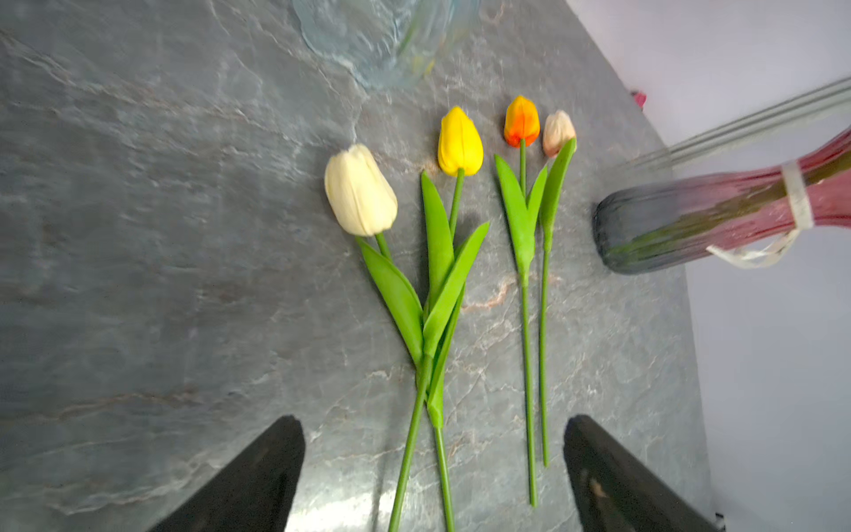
The orange tulip at (521, 117): how wide (mm)? Reply in plain English.
Answer:
Roughly 30 millimetres.
Is the yellow tulip at (459, 145) more than 10 millimetres in width?
Answer:
Yes.
Out of the cream tulip at (361, 198) and the orange tulip at (521, 117), which is closer in? Reply in plain English.
Answer:
The closer one is the cream tulip.
For a two-finger grasp, how wide is the cream tulip at (361, 198) (mm)? Reply in plain English.
Answer:
Best guess: 32 millimetres.
Please tell me the depth of the yellow tulip at (459, 145) as seen from the camera. Measure in mm. Reply in plain English.
Answer:
212 millimetres, roughly.
